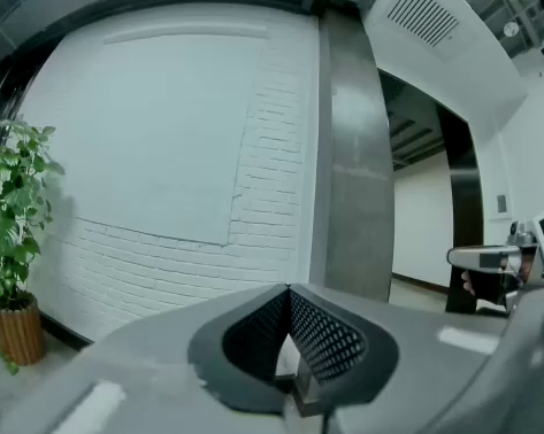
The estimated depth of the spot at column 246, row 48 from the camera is 94.7 cm.
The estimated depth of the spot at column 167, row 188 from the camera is 89.9 cm.
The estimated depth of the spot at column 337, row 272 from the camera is 75.7 cm.
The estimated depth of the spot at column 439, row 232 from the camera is 176.0 cm.
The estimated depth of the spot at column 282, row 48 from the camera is 97.4 cm.
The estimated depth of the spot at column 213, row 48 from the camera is 92.2 cm.
